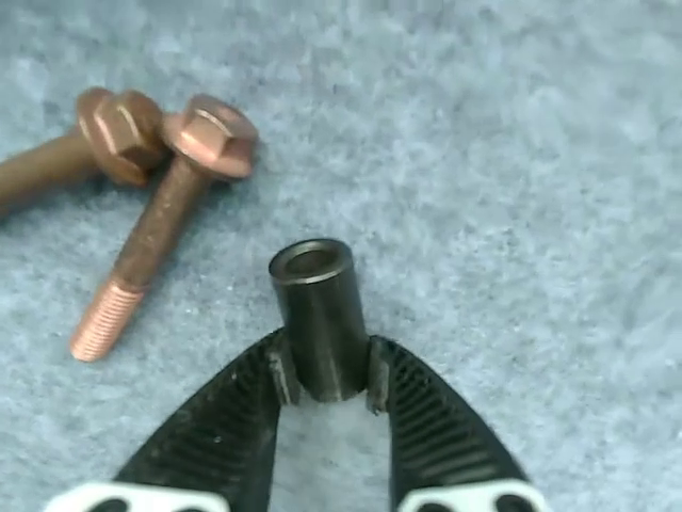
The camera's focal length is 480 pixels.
- Along the viewing direction, how far away is the dark sleeve at <318, 304>? No need to be exact.
- 10 centimetres.
- The carpet at <512, 160> — depth? No need to be exact.
- 11 centimetres.
- What's the camera's distance to the point at <470, 83>? No need to be exact.
- 10 centimetres.
- Depth reading at the point at <161, 412>? No need to be exact.
- 13 centimetres.
